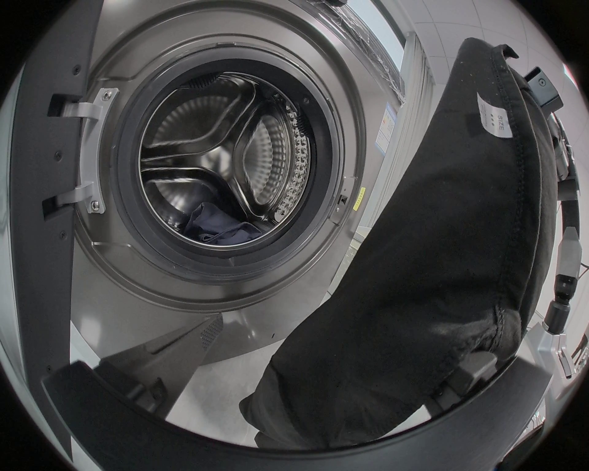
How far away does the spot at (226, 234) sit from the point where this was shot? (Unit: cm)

32.4 centimetres

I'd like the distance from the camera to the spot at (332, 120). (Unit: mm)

213 millimetres

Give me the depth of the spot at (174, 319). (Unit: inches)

7.9 inches

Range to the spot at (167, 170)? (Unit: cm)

33.4 centimetres

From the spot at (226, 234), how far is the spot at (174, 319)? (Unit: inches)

7.5 inches

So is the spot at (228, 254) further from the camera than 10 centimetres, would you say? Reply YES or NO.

YES

